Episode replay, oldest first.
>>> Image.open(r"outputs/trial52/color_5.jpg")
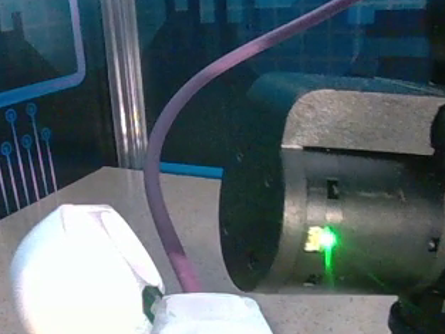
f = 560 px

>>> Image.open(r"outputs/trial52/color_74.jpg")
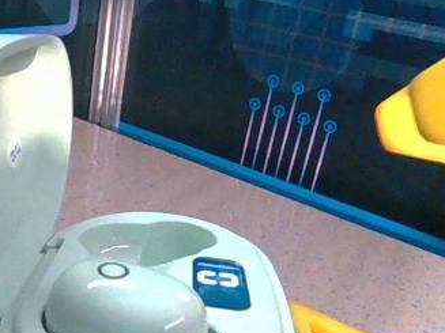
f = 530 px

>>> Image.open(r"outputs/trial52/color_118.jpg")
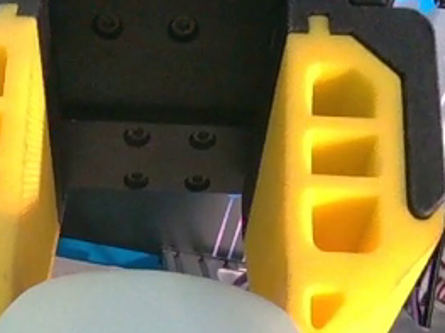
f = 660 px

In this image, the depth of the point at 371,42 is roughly 119 millimetres.
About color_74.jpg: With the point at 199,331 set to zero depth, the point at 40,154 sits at 28 millimetres.
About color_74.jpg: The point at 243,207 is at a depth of 668 millimetres.
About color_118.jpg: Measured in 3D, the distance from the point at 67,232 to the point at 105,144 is 592 millimetres.
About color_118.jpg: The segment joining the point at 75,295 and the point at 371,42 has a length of 69 millimetres.
